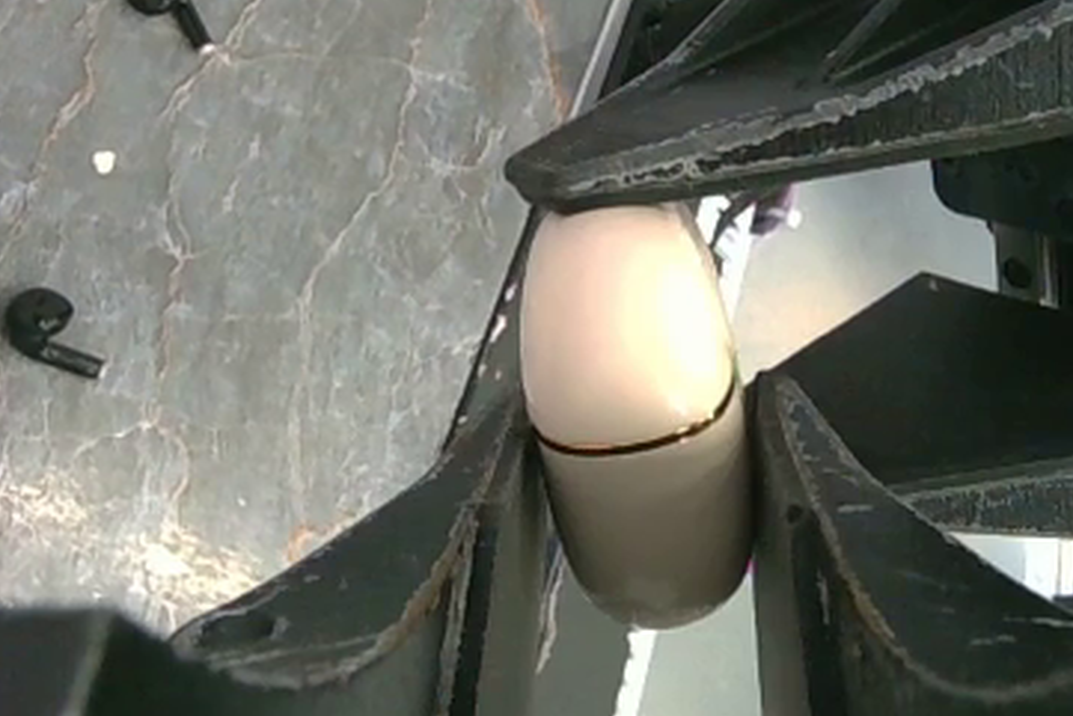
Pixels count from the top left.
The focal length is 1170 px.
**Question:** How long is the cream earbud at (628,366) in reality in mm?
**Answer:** 45 mm.

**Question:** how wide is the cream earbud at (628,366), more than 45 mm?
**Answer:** Nope.

